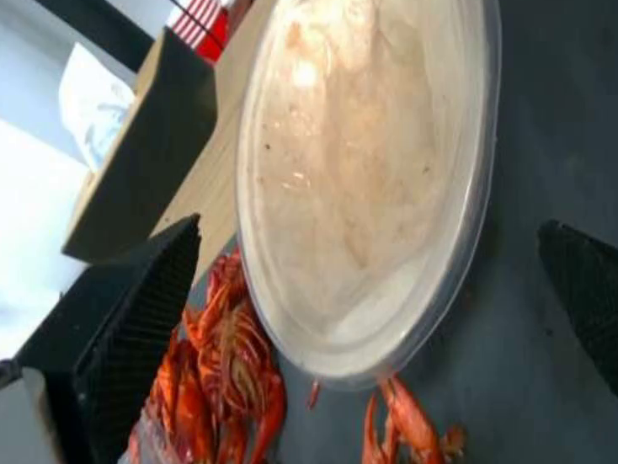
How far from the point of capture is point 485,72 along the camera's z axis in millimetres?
129

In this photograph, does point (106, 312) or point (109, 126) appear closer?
point (106, 312)

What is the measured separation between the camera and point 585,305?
9.6 centimetres

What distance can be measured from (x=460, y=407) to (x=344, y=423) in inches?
2.70

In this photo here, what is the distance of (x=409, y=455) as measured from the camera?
175mm

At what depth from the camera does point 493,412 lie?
0.539ft

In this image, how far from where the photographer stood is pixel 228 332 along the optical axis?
27.7 centimetres

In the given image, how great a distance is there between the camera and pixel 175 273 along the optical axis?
0.345 ft

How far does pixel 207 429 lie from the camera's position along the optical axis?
0.957ft

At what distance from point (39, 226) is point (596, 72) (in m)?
0.67

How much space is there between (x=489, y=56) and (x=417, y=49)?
0.276 feet

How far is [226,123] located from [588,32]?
36.2cm

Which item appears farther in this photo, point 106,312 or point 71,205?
point 71,205

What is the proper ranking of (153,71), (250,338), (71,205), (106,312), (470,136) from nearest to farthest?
(106,312), (470,136), (250,338), (153,71), (71,205)

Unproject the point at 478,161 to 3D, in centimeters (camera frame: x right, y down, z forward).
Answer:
(5.3, -1.7, 12.4)

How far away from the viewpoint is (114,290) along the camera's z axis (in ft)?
0.29

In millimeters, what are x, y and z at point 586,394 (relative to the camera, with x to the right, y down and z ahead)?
(100, 44, 142)

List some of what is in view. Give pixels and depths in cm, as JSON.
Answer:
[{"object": "bowl", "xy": [365, 159], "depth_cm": 23.2}]
